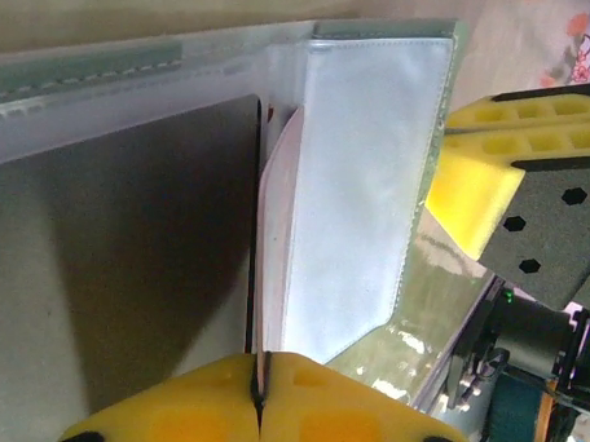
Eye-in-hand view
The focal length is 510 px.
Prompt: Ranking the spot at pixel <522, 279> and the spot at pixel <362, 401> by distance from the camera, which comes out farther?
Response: The spot at pixel <522, 279>

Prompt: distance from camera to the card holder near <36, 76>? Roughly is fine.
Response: 60 millimeters

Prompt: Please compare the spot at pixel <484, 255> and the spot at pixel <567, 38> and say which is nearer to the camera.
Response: The spot at pixel <484, 255>

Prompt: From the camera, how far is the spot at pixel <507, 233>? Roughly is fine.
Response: 160 millimeters

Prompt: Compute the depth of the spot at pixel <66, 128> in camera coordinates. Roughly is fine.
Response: 66 millimeters

